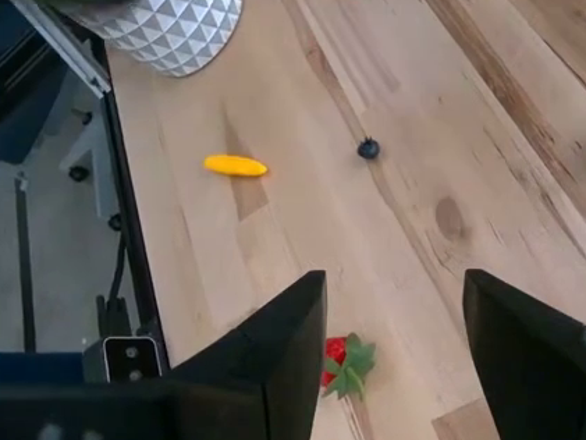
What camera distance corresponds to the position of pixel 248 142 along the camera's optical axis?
0.39m

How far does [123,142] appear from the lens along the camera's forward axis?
19.22 inches

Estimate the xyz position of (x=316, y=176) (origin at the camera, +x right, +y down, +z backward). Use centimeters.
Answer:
(1.9, -3.3, -34.0)

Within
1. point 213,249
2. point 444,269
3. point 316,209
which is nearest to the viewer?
point 444,269

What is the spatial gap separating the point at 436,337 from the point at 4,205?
8.629ft

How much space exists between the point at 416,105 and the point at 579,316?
6.73 inches

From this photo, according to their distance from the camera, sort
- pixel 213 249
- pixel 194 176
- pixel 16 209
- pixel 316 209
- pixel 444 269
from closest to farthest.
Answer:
pixel 444 269, pixel 316 209, pixel 213 249, pixel 194 176, pixel 16 209

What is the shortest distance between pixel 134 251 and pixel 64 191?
1936 millimetres

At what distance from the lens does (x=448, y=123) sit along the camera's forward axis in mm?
290

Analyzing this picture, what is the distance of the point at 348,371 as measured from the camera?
10.33 inches

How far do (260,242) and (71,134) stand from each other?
217.4cm

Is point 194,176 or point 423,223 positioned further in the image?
point 194,176

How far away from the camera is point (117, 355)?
13.87 inches

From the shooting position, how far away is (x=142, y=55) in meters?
0.43

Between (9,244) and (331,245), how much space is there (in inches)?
94.78

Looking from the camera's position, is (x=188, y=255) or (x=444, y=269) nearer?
(x=444, y=269)

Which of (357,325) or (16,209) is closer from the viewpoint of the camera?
(357,325)

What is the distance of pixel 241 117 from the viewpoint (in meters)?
0.40

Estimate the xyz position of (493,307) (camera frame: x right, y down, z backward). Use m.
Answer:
(0.038, 0.016, -0.081)

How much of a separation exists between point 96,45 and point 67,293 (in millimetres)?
1636

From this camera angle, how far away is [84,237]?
2.00 meters

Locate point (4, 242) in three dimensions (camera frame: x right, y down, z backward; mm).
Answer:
(-1347, 106, -2339)

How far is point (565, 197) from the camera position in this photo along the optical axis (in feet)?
0.78
